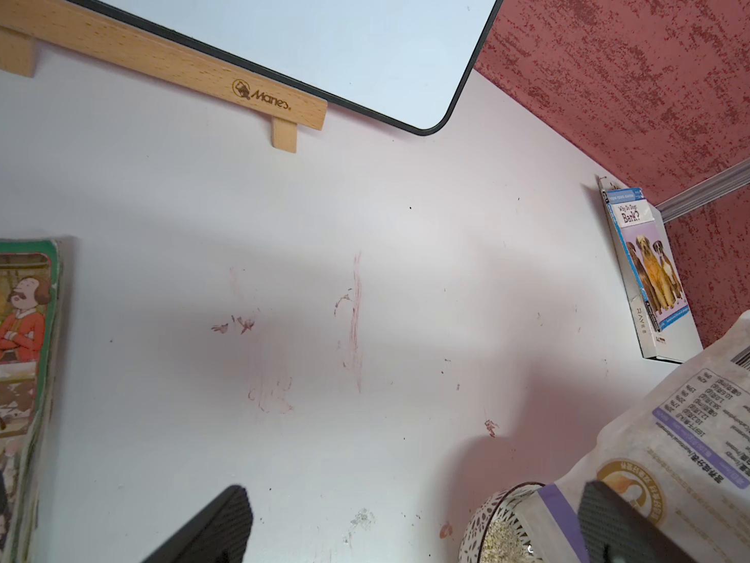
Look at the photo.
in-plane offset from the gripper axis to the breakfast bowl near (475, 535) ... 39 millimeters right, then 143 millimeters down
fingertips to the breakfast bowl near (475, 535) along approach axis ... 77 millimeters
